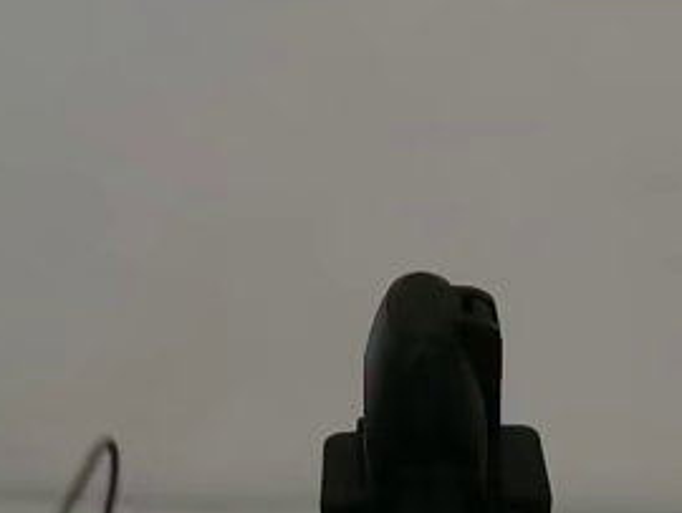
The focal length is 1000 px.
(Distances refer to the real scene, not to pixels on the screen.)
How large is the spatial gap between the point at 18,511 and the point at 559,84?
0.430m

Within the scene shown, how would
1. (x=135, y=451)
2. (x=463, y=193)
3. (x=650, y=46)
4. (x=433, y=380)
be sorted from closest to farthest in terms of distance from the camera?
(x=433, y=380) → (x=650, y=46) → (x=463, y=193) → (x=135, y=451)

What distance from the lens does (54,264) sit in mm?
603

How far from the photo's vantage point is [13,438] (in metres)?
0.673

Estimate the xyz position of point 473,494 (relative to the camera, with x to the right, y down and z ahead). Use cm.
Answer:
(2.1, 3.7, 15.3)

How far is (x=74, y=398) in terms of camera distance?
637 mm

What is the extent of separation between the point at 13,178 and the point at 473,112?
27.9cm

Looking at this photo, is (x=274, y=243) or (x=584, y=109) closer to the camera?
(x=584, y=109)

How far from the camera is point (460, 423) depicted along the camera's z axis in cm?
15.0

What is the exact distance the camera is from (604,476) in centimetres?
51.4

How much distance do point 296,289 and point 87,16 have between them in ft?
0.593

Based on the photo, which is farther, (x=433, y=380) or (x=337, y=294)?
(x=337, y=294)

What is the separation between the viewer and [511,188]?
0.476 metres

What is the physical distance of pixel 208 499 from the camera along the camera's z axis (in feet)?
2.016

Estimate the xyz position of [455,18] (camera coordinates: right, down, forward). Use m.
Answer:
(0.053, -0.109, 0.455)

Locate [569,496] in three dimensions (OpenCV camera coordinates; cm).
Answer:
(12.3, 12.9, 52.8)

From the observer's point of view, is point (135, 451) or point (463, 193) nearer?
point (463, 193)

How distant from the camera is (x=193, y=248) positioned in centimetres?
56.0

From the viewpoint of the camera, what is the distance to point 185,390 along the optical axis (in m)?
0.601

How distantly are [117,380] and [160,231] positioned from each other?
0.111m

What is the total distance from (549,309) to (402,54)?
0.145 m

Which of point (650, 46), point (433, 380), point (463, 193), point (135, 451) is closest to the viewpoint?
point (433, 380)
